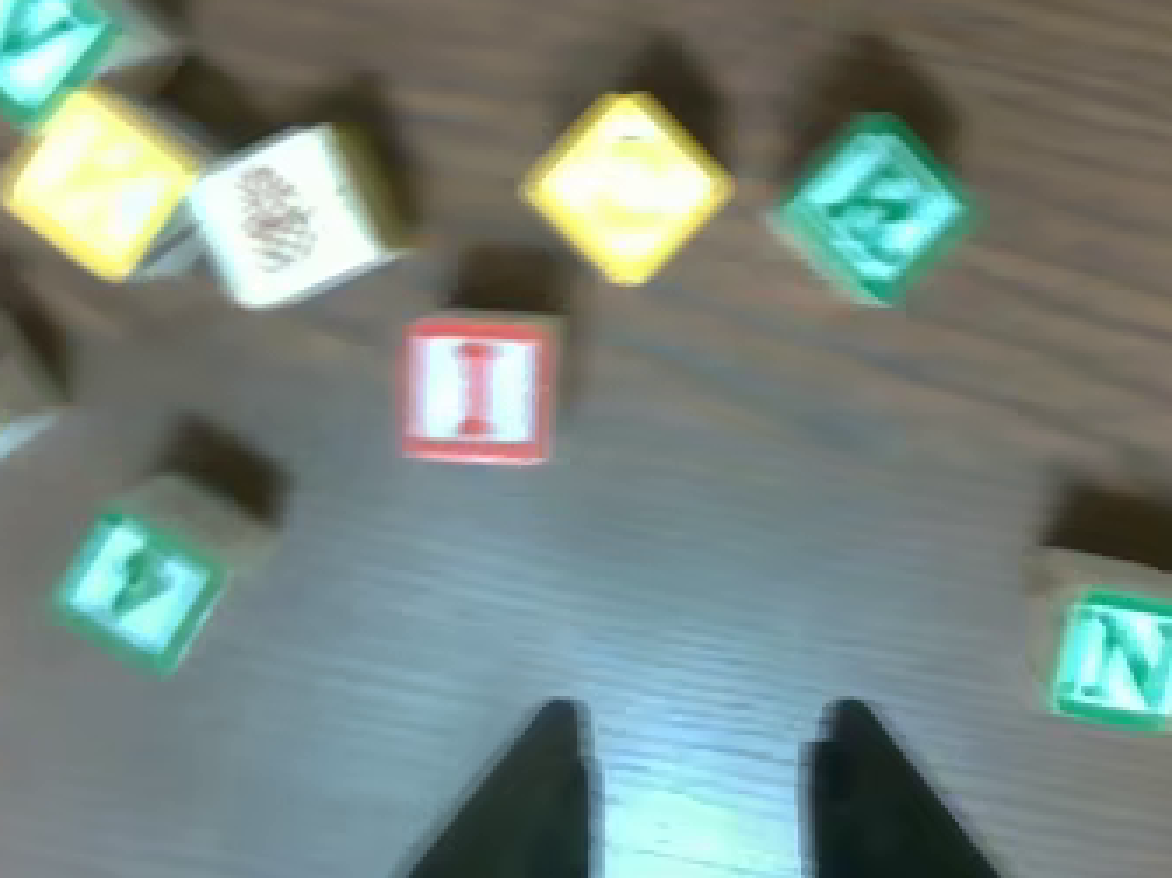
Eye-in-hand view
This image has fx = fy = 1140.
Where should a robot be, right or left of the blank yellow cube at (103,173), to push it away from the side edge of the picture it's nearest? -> left
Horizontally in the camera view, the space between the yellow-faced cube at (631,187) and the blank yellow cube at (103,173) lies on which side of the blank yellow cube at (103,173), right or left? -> right
